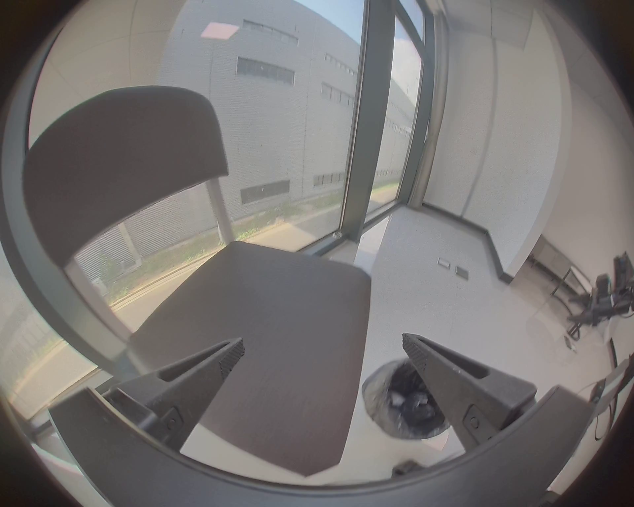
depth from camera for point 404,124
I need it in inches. 58.2 inches or so.
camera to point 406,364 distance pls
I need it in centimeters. Point 406,364 sits about 38.4 centimeters away.
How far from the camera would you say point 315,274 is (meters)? I'd say 0.347 meters.
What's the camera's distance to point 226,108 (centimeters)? Around 40.2 centimeters.
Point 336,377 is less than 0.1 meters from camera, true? no
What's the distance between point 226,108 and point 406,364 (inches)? About 37.1 inches, straight-line.
